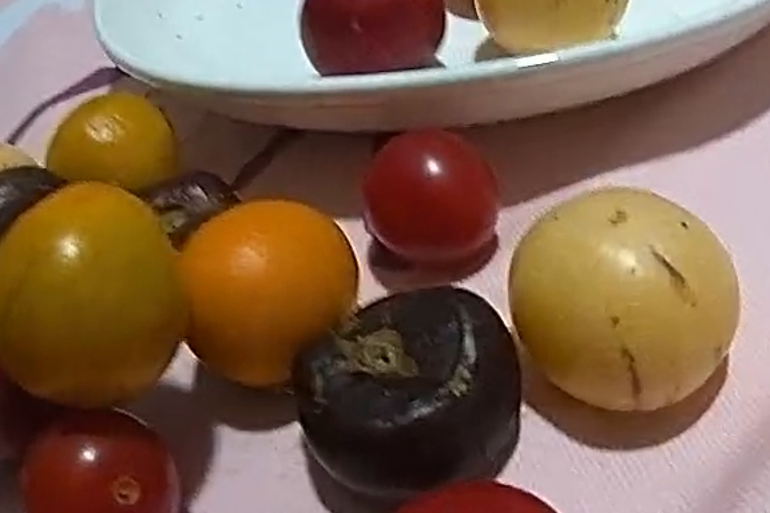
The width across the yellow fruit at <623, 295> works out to 4 centimetres.
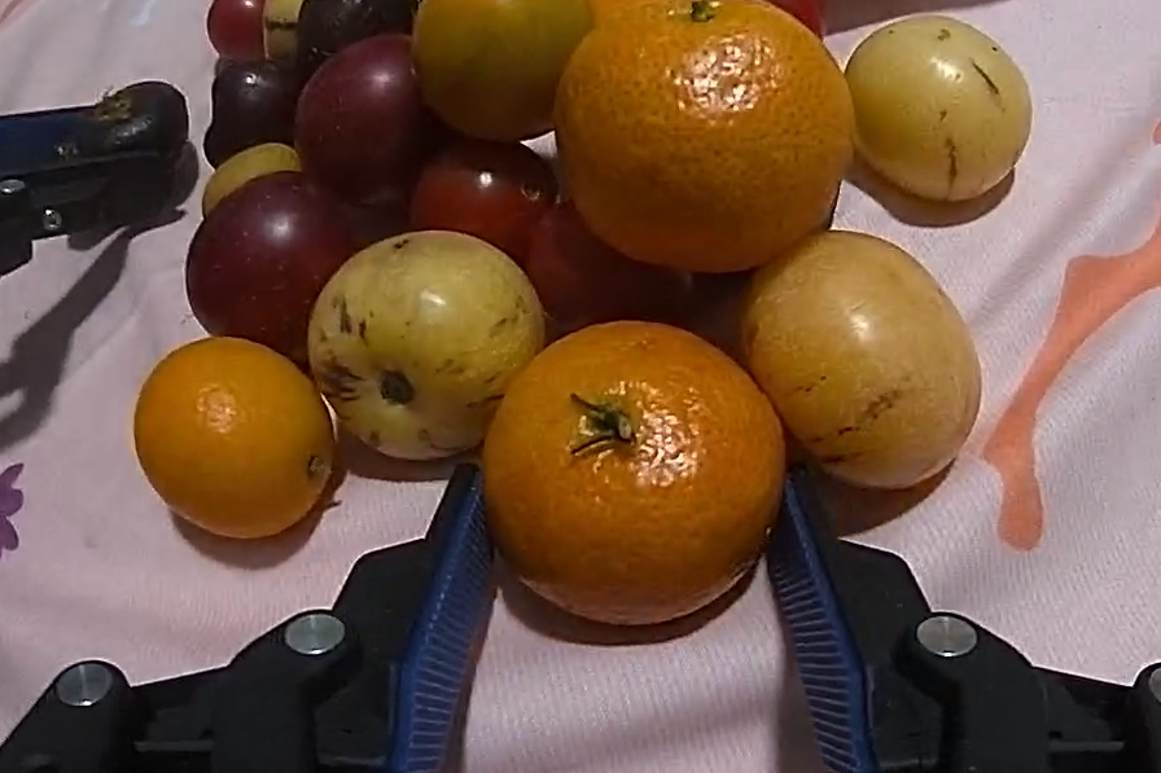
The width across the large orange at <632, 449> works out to 4 centimetres.
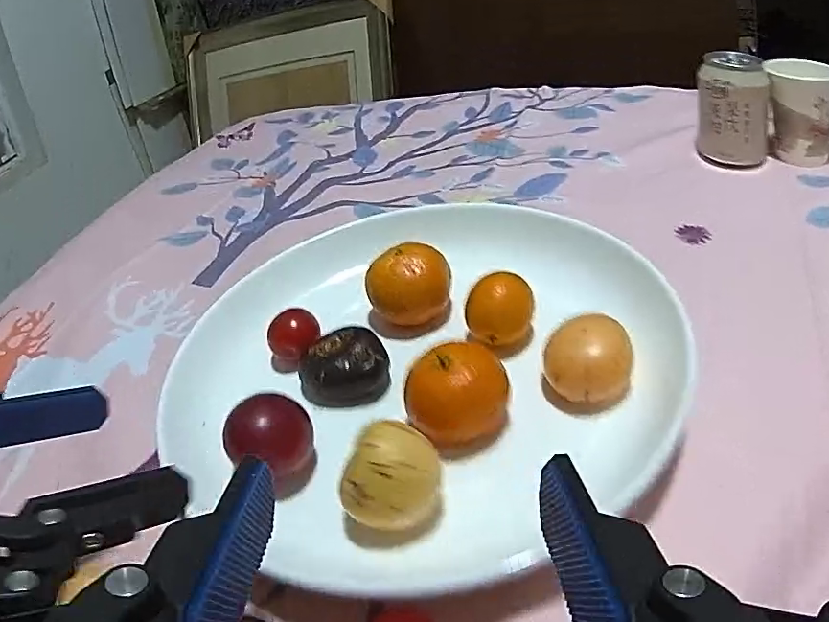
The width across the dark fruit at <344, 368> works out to 5 centimetres.
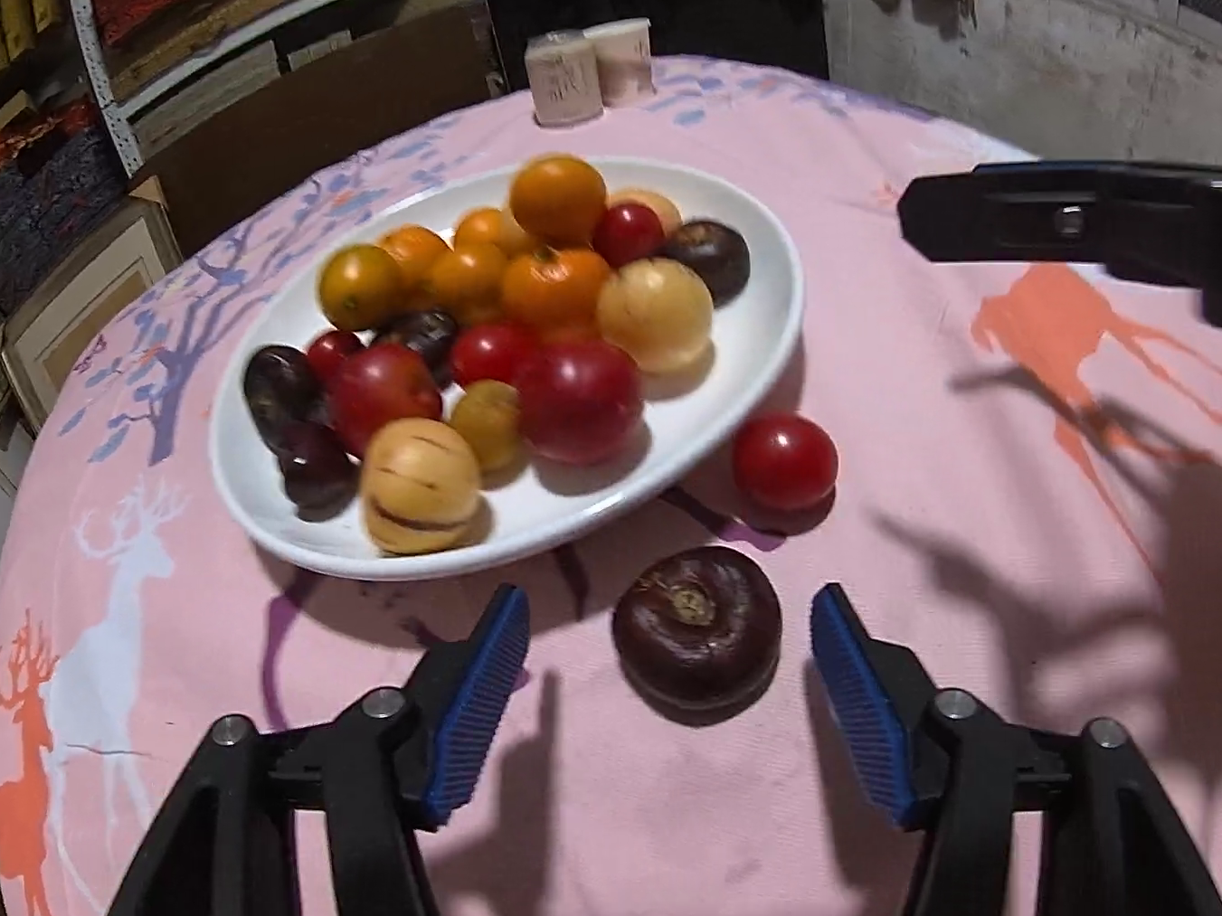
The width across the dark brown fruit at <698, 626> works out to 4 centimetres.
